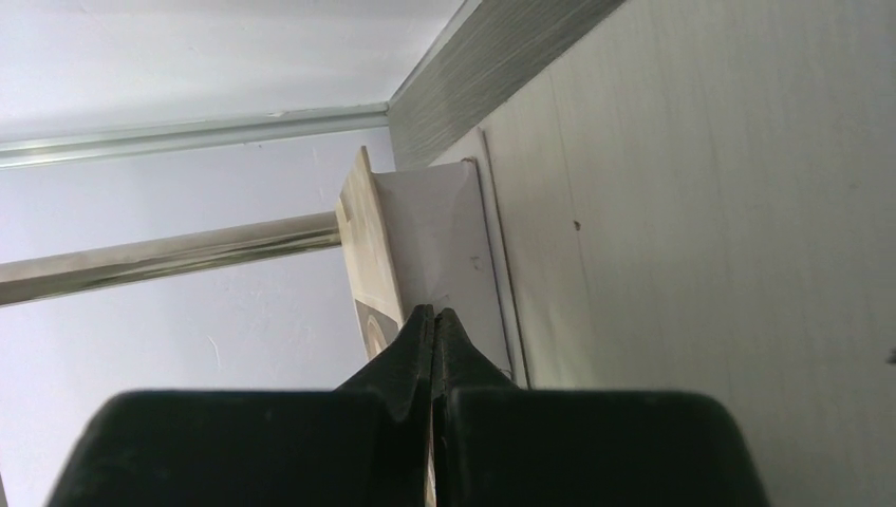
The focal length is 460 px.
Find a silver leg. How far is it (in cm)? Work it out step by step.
Location: (35, 279)
Endpoints: (164, 238), (170, 275)
Apparent size = √((170 − 164)² + (275 − 238)²) = 37 px
Physical size ≈ 2.2 cm
Distance = focal length × physical size / apparent size = 460 × 2.2 / 37 = 27.4 cm
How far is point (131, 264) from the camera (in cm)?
26.8
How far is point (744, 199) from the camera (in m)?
0.067
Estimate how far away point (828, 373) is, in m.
0.060
